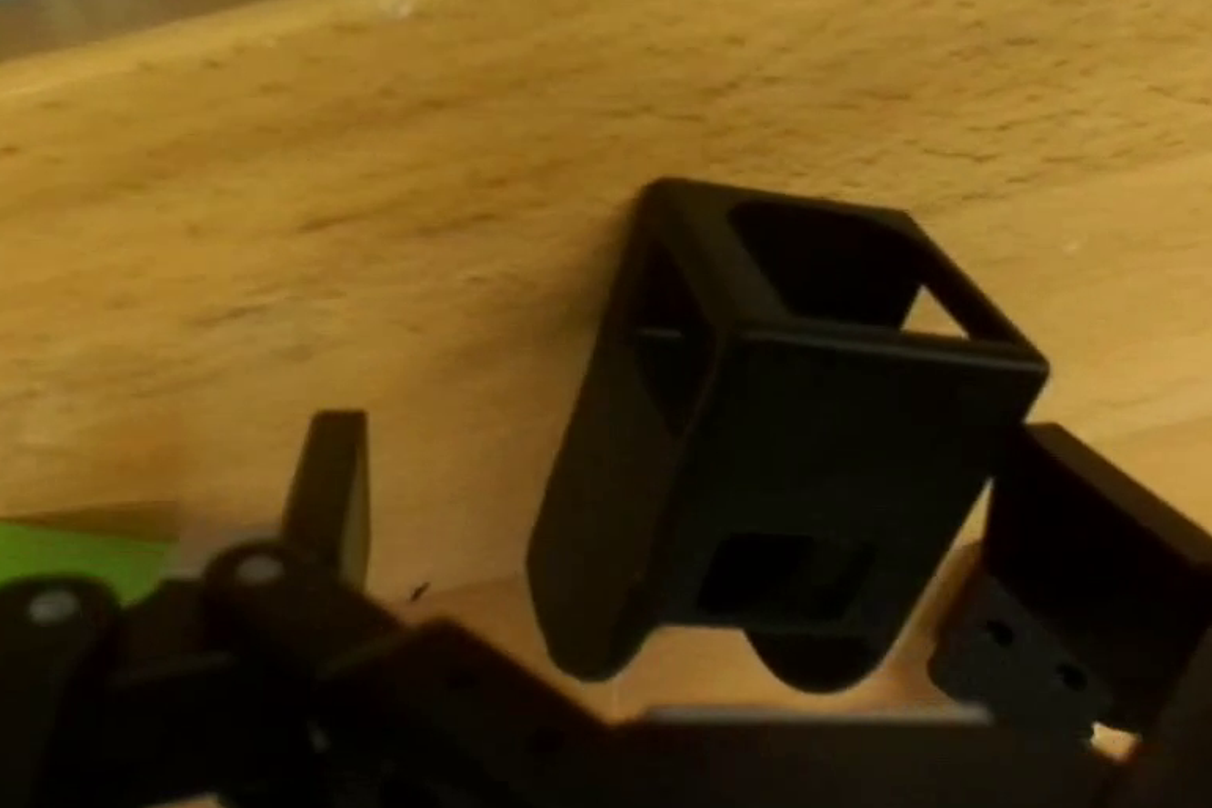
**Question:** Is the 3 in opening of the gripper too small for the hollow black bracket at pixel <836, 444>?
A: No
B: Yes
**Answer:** A

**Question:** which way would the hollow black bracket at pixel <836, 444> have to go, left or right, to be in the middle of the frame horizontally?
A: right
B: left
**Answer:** B

